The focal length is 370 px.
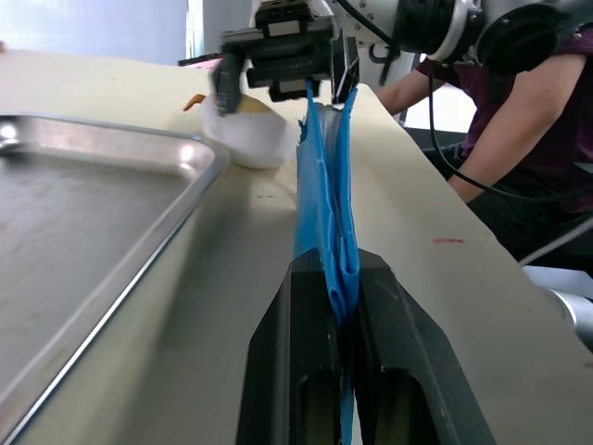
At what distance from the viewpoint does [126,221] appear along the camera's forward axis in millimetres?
219

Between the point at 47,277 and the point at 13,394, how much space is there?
7.6cm

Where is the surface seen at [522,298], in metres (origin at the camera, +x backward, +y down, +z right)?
(-0.186, 0.040, 0.117)

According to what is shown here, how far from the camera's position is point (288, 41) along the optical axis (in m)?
0.23

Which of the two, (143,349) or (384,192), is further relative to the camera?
(384,192)

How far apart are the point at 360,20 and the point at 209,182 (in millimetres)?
172

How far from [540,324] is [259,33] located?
0.23 m

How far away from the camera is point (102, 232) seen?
0.21m

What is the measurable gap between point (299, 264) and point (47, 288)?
0.15 m

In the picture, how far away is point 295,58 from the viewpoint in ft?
0.79

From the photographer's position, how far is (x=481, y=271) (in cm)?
20.4

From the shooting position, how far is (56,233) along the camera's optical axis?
8.02 inches

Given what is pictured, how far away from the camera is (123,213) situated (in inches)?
8.87

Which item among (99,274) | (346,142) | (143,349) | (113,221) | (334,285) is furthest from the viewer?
(113,221)

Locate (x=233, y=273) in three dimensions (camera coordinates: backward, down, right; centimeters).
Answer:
(-18.3, 2.5, -3.2)

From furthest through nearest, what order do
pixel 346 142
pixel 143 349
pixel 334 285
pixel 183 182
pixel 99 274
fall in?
pixel 183 182, pixel 99 274, pixel 143 349, pixel 346 142, pixel 334 285

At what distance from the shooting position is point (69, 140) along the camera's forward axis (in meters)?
0.29

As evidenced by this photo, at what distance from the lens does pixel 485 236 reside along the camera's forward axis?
0.24m

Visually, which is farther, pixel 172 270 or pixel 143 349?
pixel 172 270

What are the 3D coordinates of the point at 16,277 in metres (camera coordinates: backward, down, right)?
(-0.171, 0.026, -0.134)

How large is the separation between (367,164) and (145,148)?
0.19m

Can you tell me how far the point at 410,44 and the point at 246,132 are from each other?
6.27 inches

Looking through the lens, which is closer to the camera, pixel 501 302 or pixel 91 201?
pixel 501 302
